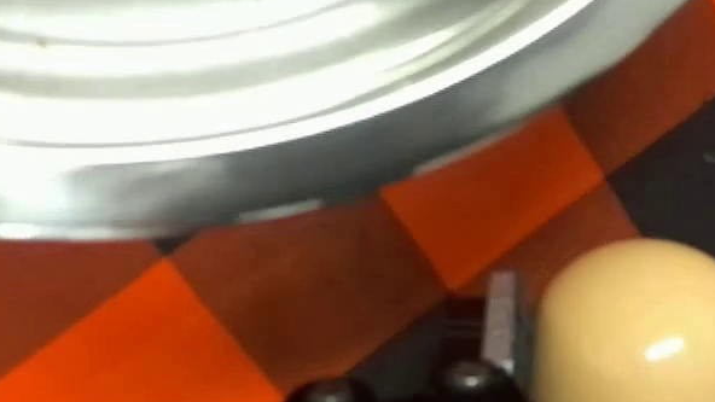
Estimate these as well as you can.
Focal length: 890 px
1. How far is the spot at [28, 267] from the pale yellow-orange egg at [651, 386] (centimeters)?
11.3cm
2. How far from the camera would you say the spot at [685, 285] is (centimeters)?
14.7cm
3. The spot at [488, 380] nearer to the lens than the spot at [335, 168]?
no
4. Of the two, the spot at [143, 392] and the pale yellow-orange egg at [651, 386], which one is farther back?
the spot at [143, 392]
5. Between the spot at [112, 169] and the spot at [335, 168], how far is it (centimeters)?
2.2cm
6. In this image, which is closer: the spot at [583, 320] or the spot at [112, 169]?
the spot at [112, 169]
